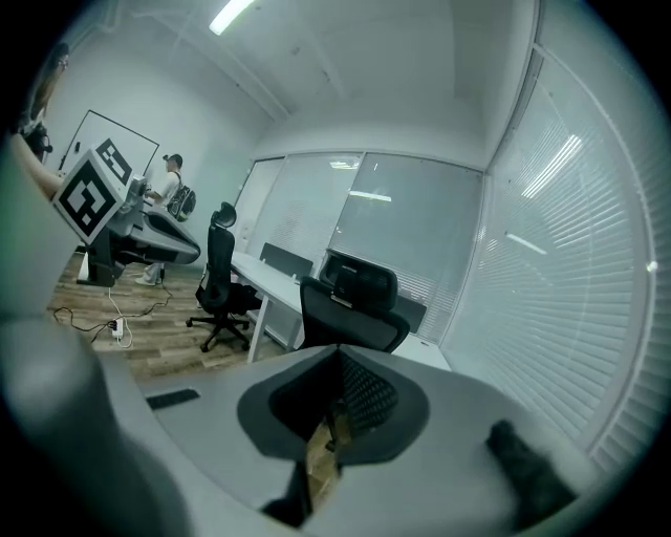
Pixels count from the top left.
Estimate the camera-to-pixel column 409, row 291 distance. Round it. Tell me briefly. Looks like 1.2 meters.
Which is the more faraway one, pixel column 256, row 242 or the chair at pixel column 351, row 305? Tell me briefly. pixel column 256, row 242
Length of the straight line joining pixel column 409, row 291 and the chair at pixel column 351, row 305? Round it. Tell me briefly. Just about 0.9 meters.
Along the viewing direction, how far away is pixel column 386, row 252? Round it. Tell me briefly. 1.4 meters, roughly.
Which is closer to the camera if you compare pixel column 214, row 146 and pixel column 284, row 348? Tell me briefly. I'd say pixel column 284, row 348.
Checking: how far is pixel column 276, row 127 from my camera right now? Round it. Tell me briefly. Somewhere near 2.5 meters.
